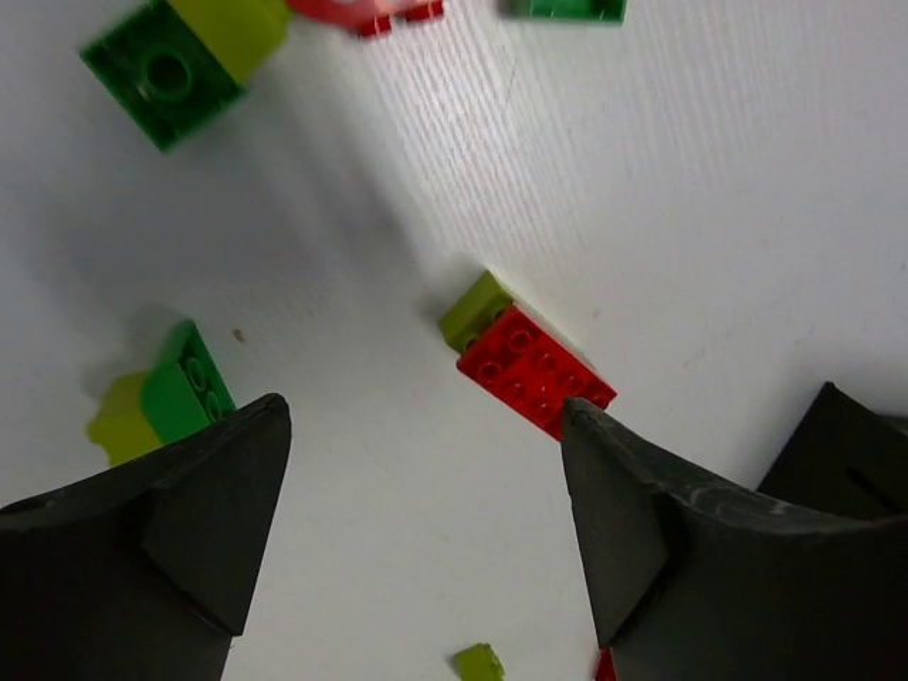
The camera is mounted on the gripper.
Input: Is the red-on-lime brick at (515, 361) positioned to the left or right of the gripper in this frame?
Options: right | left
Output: right
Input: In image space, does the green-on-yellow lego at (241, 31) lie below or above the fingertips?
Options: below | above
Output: above
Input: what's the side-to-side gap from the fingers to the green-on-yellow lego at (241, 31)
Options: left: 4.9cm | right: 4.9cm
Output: left: 4.9cm
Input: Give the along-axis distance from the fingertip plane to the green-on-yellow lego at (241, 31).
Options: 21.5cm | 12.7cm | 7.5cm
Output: 7.5cm
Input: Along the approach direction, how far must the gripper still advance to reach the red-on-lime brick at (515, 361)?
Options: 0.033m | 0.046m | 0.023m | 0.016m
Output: 0.046m
